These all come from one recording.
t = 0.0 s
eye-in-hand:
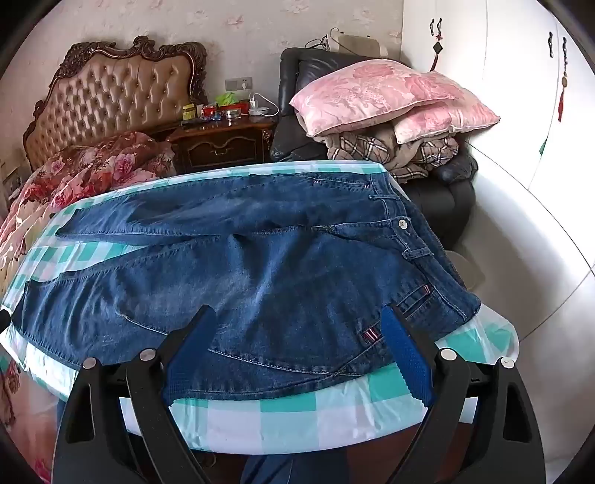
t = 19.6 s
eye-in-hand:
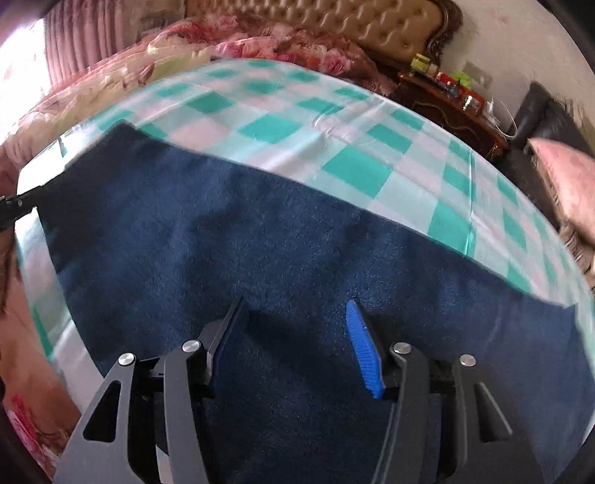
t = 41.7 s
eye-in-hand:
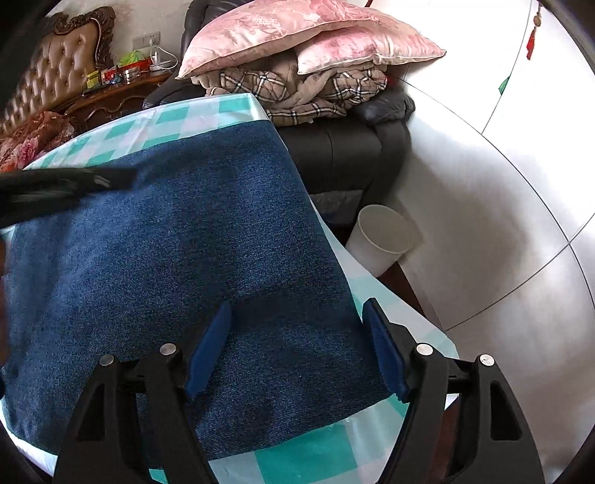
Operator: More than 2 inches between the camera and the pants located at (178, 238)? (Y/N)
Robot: Y
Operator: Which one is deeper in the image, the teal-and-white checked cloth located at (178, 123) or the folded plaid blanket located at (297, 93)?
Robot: folded plaid blanket
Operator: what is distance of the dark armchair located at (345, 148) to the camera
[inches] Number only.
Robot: 25.6
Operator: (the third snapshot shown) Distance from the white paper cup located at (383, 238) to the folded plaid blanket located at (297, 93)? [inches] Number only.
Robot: 24.8
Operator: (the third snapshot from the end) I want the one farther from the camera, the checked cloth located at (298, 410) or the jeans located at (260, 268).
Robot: jeans
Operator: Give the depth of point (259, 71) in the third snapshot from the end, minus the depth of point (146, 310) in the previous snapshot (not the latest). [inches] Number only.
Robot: 40.4
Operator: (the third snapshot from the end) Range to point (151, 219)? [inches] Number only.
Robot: 14.7
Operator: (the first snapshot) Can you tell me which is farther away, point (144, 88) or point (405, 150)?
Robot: point (144, 88)
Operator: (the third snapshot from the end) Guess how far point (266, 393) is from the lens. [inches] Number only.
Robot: 7.6
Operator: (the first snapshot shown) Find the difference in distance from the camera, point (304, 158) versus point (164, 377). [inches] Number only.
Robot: 25.9
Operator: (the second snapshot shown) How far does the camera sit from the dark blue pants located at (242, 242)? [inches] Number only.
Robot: 5.7
